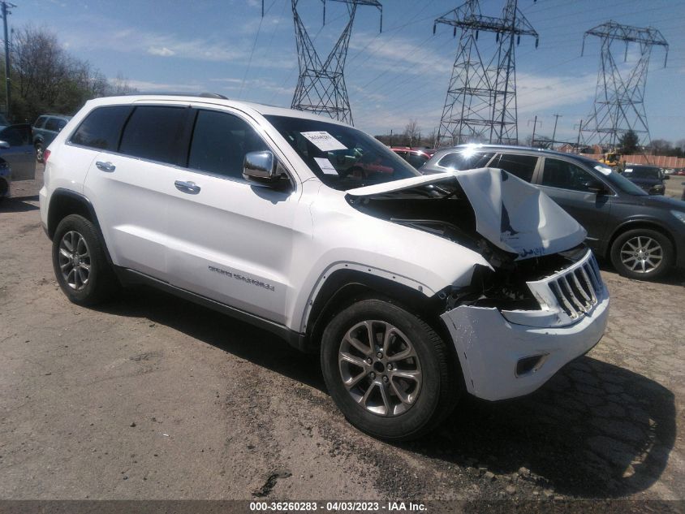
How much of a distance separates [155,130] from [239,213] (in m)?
1.34

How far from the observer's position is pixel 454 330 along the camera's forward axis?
2.56 metres

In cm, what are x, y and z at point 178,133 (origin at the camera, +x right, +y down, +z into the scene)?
(-127, -96, 404)

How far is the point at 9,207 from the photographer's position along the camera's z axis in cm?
1004

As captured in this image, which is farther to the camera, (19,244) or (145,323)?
(19,244)

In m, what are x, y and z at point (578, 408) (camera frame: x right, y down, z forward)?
(1.60, 1.02, 3.53)

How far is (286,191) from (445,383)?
1.54m

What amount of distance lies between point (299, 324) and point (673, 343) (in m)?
3.74

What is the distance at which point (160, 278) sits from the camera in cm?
404

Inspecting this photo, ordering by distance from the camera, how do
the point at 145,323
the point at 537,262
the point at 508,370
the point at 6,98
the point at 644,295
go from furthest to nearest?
1. the point at 6,98
2. the point at 644,295
3. the point at 145,323
4. the point at 537,262
5. the point at 508,370

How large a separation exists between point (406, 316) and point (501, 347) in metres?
0.50

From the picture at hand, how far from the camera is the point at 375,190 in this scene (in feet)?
10.1

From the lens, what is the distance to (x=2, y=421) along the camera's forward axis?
9.65ft

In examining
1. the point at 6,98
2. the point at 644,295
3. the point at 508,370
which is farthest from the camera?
the point at 6,98

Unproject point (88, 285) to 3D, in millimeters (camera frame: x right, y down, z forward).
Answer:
(-2230, 250, 4584)

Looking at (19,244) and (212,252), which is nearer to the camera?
(212,252)

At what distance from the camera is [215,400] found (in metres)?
3.31

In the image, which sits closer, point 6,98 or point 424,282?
point 424,282

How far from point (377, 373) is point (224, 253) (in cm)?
136

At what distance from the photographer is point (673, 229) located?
722cm

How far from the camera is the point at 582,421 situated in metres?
3.36

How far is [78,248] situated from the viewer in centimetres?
463

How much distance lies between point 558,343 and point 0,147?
36.1ft
